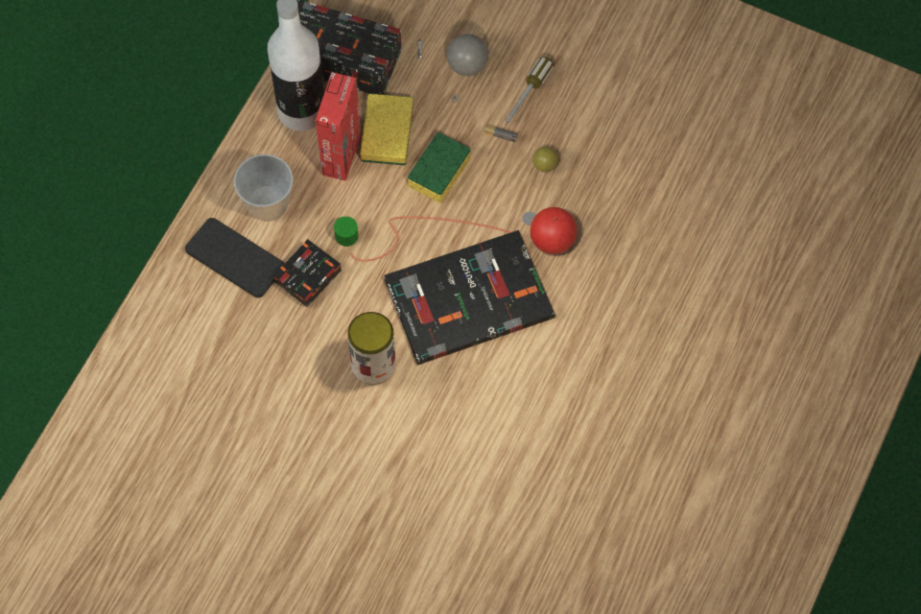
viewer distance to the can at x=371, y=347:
2.72 m
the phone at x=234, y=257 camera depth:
2.90 m
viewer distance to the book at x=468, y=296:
2.87 m
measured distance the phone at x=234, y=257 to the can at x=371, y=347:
0.31 m
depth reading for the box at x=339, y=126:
2.81 m
